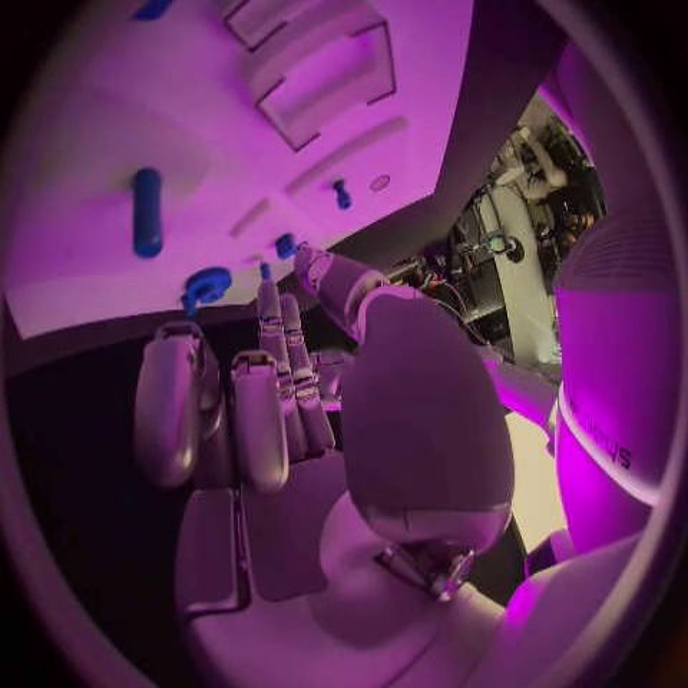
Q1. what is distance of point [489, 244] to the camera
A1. 109.0 cm

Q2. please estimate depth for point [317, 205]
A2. 17.9 cm

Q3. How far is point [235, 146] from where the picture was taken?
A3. 8.5 cm

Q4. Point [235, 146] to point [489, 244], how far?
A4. 162.0 cm

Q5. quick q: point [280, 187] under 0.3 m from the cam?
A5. Yes

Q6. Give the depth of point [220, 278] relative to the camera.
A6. 20.3 cm

